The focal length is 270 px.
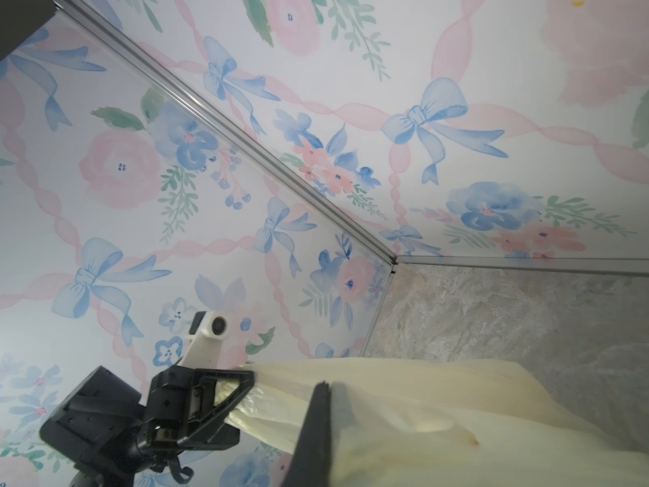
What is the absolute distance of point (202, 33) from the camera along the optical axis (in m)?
0.475

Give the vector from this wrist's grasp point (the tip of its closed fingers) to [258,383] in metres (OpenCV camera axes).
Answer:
(-0.066, 0.081, 0.181)

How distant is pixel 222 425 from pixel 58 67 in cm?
67.7

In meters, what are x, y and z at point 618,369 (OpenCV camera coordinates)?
(0.413, 0.165, 0.376)

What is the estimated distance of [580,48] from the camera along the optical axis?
0.259m

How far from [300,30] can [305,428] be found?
0.453m

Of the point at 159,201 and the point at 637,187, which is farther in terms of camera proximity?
the point at 159,201

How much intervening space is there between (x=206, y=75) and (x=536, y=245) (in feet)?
2.381

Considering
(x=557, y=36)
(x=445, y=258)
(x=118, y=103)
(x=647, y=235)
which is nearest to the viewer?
(x=557, y=36)

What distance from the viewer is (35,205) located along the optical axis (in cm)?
49.7

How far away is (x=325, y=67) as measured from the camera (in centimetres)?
41.6

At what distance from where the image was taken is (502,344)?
19.88 inches

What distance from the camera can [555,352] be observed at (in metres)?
0.438

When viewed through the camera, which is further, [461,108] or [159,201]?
[159,201]

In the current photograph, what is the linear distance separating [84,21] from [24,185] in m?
0.320

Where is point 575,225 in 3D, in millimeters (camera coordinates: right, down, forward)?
(408, -27, 437)

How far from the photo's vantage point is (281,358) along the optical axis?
2.369 feet

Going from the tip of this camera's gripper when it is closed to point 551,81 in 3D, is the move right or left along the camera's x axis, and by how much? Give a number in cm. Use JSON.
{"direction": "right", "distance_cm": 24.6}

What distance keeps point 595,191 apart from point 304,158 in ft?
1.727

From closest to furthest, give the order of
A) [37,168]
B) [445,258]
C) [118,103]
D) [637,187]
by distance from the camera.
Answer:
[637,187], [37,168], [118,103], [445,258]

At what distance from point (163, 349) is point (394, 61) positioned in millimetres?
655

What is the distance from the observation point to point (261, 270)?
70.7 cm

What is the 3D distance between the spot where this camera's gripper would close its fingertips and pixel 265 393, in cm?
20.0

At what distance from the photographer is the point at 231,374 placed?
0.953 ft

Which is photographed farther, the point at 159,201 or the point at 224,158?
the point at 224,158

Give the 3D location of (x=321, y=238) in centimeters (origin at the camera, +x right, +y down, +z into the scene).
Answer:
(-1.1, -1.4, 80.1)

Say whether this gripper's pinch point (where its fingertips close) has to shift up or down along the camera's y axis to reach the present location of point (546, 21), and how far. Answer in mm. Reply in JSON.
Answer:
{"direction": "up", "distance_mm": 247}
